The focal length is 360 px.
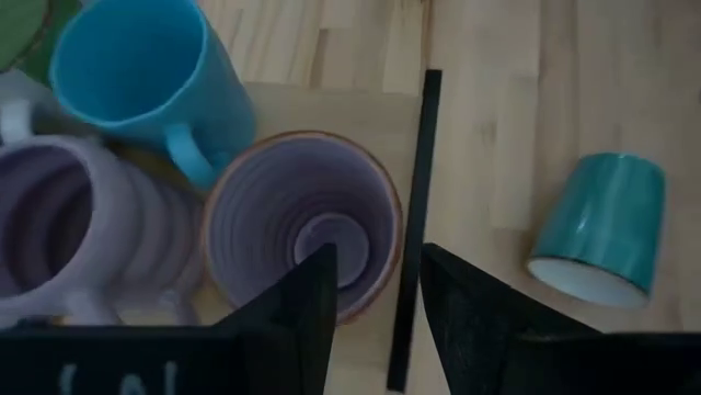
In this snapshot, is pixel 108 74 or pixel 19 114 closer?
pixel 19 114

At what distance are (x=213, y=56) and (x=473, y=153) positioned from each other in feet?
1.005

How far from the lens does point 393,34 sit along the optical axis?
17.80 inches

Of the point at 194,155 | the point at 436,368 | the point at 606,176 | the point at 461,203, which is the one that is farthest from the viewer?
the point at 461,203

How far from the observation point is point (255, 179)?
0.538 ft

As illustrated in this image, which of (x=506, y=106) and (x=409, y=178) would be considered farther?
(x=506, y=106)

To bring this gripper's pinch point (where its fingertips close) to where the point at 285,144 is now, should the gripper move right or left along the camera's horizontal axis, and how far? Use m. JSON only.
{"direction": "left", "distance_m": 0.040}

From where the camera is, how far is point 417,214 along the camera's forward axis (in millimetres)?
216

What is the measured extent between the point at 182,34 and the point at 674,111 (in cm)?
50.1

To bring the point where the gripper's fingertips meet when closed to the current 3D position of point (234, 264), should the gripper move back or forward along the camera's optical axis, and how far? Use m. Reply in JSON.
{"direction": "forward", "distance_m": 0.047}

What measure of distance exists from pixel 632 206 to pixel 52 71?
1.352 feet

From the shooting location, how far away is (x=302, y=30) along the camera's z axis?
0.465 meters

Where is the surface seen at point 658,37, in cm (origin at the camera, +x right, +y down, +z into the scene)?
(36.6, -19.6, 42.1)

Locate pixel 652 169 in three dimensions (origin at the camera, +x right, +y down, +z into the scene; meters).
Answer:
(0.261, -0.028, 0.306)

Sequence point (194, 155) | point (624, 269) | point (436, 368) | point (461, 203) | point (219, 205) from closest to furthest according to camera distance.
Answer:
1. point (219, 205)
2. point (194, 155)
3. point (624, 269)
4. point (436, 368)
5. point (461, 203)

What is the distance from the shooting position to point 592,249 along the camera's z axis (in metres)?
0.284

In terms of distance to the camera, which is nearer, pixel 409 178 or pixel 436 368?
pixel 409 178

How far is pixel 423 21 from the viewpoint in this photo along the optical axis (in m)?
0.453

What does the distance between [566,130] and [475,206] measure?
0.461 ft

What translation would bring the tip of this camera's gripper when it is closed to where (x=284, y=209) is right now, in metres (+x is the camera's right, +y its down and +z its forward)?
(-0.047, -0.015, 0.081)

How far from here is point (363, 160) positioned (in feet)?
0.496

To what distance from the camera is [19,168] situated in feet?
0.544

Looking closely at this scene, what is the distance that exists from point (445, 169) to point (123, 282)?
0.327 m

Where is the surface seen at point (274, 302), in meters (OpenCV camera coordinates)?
(-0.015, 0.019, 0.068)

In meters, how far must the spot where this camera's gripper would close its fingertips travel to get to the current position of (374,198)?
0.063

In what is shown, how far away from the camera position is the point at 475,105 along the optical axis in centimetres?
41.9

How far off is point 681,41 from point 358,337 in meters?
0.511
